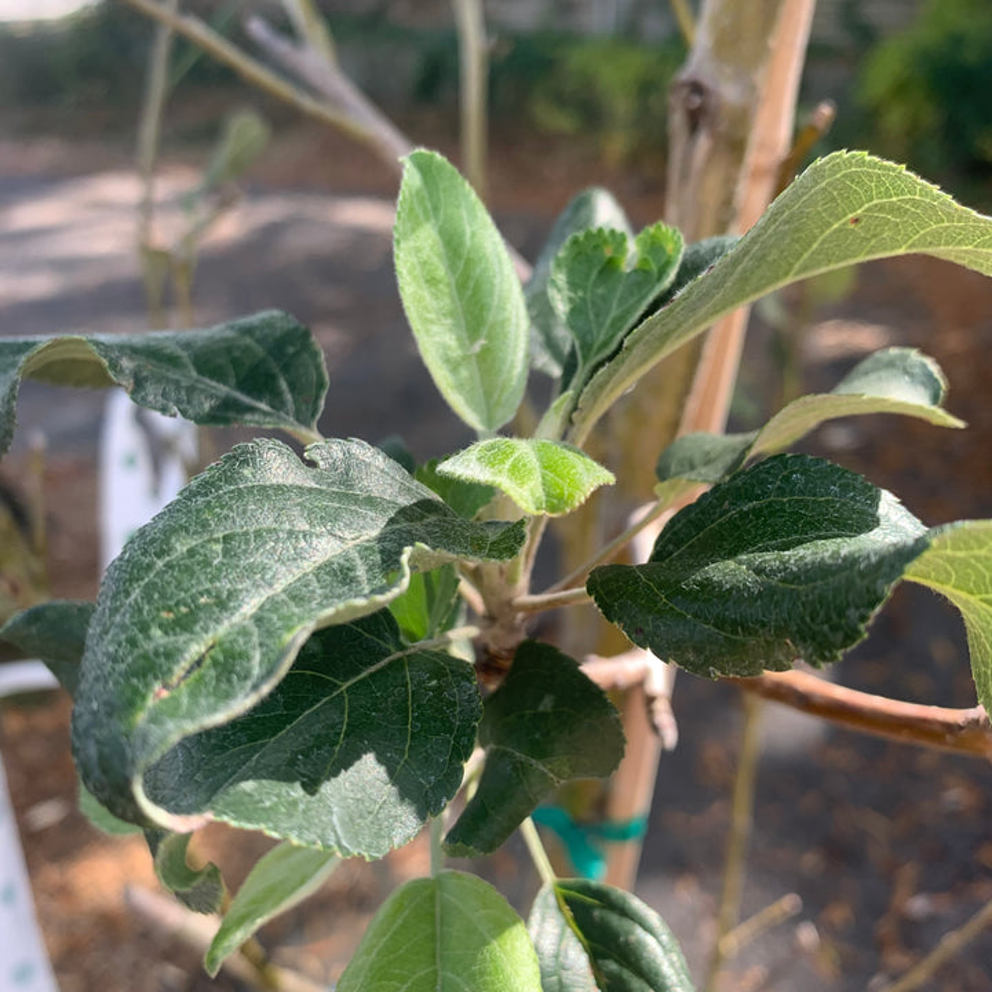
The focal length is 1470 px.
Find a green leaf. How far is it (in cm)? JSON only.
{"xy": [247, 598], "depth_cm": 20.1}
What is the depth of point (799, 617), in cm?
20.9
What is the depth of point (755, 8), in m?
0.317
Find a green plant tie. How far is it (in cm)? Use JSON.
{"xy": [589, 838], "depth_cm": 40.3}
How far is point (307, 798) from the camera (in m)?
0.212
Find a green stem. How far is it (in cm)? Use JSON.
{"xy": [538, 852], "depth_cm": 29.4}
